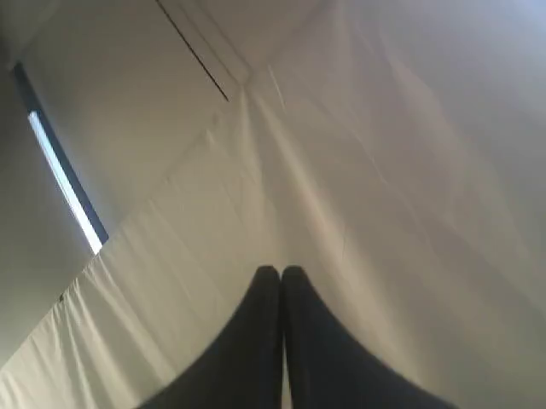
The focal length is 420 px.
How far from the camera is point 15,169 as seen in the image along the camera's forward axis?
7.744 ft

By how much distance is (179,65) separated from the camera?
5.316 feet

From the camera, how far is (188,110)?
1535 mm

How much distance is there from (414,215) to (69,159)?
5.797 feet

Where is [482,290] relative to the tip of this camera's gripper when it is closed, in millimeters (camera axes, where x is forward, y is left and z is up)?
(615, -363, -146)

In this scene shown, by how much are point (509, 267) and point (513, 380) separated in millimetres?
190

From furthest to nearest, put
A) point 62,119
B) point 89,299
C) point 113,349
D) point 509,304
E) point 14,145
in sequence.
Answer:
point 14,145
point 62,119
point 89,299
point 113,349
point 509,304

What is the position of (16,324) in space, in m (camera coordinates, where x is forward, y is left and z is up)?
(2.022, 1.217, -0.658)

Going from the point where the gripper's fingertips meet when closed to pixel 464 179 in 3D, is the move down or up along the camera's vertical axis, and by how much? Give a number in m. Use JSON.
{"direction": "up", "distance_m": 0.047}

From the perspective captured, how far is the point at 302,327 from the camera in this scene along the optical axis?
0.084 meters

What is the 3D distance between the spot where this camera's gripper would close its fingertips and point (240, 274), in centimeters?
93.7

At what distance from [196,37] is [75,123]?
88.8 cm

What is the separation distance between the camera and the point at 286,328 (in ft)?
0.327

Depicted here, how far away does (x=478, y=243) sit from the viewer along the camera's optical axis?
29.22 inches

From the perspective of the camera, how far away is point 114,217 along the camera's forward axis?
173.0cm

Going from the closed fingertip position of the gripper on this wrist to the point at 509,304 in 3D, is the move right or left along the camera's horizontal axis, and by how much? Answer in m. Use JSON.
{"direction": "right", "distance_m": 0.397}

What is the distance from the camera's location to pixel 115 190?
5.754ft

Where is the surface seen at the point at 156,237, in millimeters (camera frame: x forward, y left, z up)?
(1263, 346, -153)

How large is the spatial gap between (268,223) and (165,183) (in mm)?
432

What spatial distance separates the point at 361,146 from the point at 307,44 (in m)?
0.326

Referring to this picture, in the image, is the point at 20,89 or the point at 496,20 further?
the point at 20,89

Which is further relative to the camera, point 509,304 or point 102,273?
point 102,273

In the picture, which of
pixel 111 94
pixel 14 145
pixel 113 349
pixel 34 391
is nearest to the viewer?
pixel 113 349

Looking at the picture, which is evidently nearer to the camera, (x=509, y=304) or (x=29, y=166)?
(x=509, y=304)

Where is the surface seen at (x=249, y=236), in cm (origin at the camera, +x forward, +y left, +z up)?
(104.8, 5.6, -12.5)

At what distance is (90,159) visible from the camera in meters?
1.923

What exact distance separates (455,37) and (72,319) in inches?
55.53
